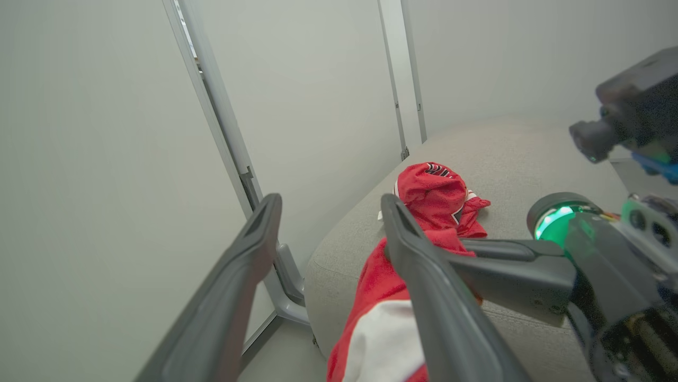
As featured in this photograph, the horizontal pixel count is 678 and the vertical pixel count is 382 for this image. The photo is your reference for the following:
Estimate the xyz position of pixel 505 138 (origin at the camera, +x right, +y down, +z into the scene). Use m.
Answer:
(0.517, -0.141, 0.795)

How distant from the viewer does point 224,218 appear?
25.11 inches

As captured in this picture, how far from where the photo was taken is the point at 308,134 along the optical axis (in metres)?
0.884

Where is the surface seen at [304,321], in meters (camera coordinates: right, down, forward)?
(-0.103, 0.401, 0.745)

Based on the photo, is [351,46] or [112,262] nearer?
[112,262]

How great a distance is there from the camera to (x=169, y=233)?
21.02 inches

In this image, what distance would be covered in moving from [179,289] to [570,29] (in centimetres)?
141.7

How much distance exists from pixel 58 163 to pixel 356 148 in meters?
0.925

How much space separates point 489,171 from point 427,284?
24.52 inches

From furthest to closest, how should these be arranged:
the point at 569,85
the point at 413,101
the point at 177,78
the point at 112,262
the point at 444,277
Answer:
1. the point at 413,101
2. the point at 569,85
3. the point at 177,78
4. the point at 112,262
5. the point at 444,277

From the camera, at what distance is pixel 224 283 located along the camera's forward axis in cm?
6.5

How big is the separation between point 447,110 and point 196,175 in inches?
43.94

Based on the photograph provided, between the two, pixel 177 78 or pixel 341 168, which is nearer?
pixel 177 78

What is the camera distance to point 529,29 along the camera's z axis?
3.022 ft

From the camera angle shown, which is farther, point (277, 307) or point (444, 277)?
point (277, 307)

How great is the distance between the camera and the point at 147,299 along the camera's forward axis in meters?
0.498

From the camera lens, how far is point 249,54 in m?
0.689

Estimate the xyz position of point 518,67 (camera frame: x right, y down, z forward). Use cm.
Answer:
(70.2, -45.6, 99.2)

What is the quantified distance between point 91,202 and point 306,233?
571 mm

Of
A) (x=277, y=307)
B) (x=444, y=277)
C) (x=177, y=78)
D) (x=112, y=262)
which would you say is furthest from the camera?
(x=277, y=307)

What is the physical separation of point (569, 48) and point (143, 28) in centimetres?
127.8

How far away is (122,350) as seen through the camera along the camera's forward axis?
459mm

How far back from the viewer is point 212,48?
604 millimetres
